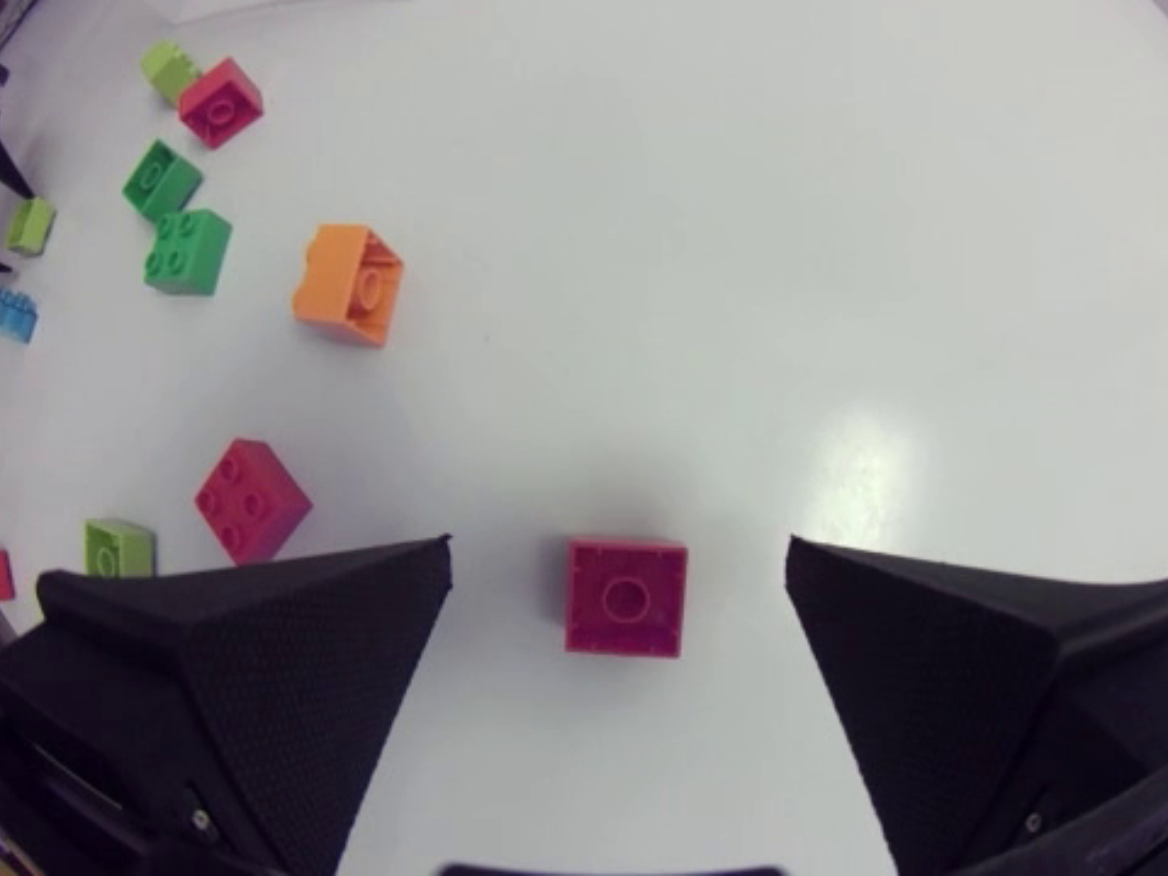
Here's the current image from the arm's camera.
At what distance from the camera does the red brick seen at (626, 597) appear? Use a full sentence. The red brick seen at (626, 597) appears at a camera distance of 14.8 centimeters.
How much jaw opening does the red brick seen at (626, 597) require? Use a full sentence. The span of the red brick seen at (626, 597) from edge to edge is 3.3 centimeters.
